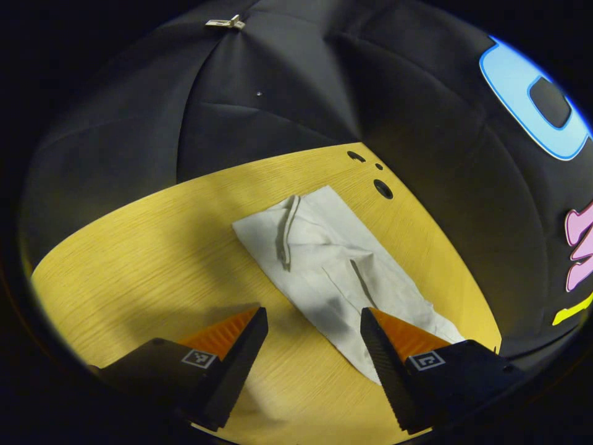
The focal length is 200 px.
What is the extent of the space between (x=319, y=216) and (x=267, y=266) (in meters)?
0.102

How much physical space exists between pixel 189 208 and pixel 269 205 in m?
0.084

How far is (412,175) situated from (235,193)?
1.445 feet

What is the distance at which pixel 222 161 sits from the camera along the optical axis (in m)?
0.546

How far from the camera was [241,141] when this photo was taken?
50.6 centimetres

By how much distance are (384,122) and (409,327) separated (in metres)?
0.493

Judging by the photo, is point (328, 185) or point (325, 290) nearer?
point (325, 290)

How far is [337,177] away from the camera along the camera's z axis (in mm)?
317

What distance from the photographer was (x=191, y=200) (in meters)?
0.170

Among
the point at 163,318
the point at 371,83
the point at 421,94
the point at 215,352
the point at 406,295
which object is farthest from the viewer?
the point at 371,83

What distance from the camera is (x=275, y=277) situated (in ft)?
0.526

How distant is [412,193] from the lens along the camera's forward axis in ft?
1.528

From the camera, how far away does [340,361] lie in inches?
5.27

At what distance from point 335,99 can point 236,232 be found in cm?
47.6

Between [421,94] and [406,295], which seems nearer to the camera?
[406,295]

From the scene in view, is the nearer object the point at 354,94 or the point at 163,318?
the point at 163,318

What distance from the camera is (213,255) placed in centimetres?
15.1

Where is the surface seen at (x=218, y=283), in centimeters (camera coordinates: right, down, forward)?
(-6.2, 5.4, 14.0)

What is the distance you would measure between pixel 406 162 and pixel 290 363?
51.4cm

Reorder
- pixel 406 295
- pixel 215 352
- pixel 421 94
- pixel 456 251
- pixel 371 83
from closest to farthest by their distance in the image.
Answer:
pixel 215 352 < pixel 406 295 < pixel 421 94 < pixel 371 83 < pixel 456 251

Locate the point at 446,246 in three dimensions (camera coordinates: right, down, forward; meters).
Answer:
(0.385, 0.069, 0.399)

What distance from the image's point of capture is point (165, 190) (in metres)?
0.161

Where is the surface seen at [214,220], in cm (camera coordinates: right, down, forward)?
(-7.5, -0.2, 17.0)
